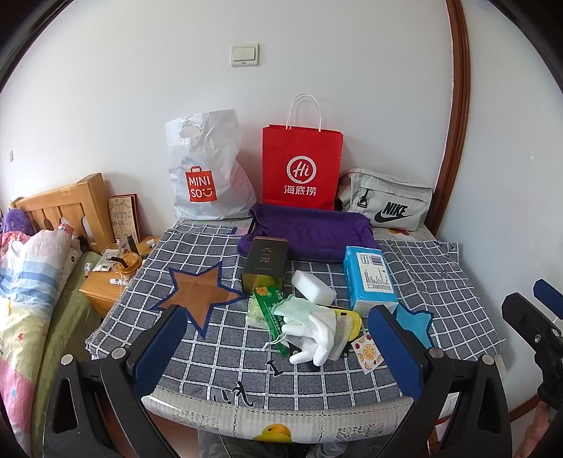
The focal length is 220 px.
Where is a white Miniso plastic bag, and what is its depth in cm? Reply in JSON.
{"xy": [208, 169], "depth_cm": 51.1}
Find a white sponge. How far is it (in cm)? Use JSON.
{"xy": [313, 287], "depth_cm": 36.8}
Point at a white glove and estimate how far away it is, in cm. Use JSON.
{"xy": [313, 331], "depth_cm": 30.3}
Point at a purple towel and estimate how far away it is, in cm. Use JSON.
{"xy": [310, 233], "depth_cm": 60.2}
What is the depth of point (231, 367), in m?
0.294
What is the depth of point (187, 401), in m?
0.236
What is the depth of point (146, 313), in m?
0.347
